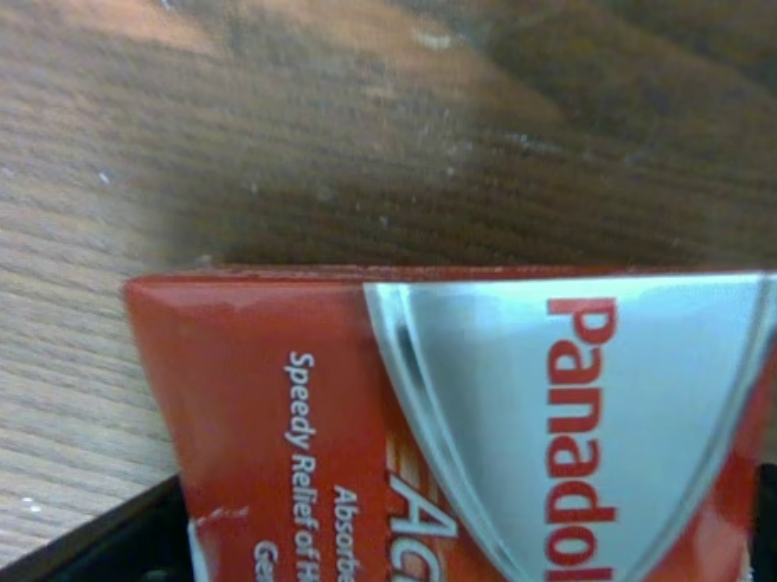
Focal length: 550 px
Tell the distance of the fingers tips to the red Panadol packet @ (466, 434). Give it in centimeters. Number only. 3.5
